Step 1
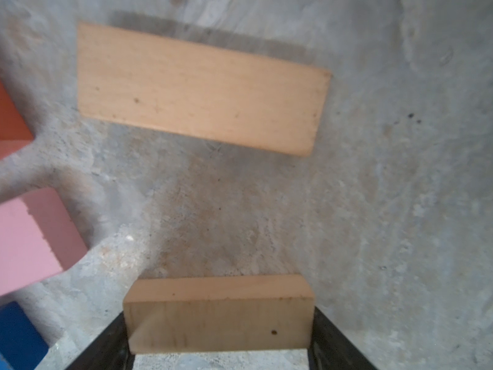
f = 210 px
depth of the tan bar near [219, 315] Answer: 7.4 centimetres.
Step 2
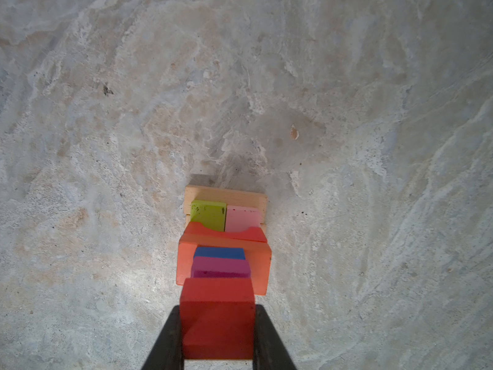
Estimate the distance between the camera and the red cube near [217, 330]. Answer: 7.8 centimetres.
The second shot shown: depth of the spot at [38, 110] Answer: 17.5 centimetres.
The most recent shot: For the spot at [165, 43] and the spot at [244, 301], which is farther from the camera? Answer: The spot at [165, 43].
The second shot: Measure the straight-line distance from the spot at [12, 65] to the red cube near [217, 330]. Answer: 27.2 centimetres.
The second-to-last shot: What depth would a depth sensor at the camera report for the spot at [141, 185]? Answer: 7.9 centimetres.
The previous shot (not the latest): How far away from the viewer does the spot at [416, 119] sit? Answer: 9.0 centimetres.
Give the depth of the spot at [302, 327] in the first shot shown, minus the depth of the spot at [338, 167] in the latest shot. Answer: -13.0 centimetres.
